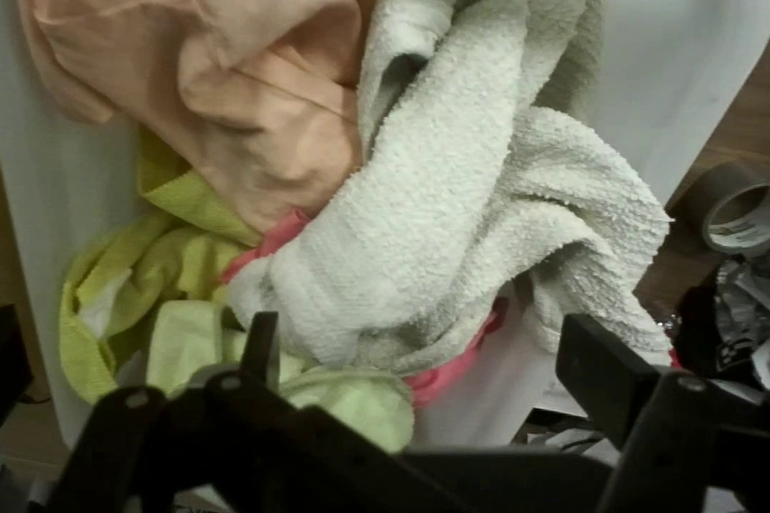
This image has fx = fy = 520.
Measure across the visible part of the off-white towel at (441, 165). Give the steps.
True size ≈ 13.1 cm
Edge pixels: (433, 55), (455, 354)
Size in the image = √((455 - 433)² + (354 - 55)²) = 300 px
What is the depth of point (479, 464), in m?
0.092
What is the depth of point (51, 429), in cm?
100.6
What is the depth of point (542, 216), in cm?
21.5
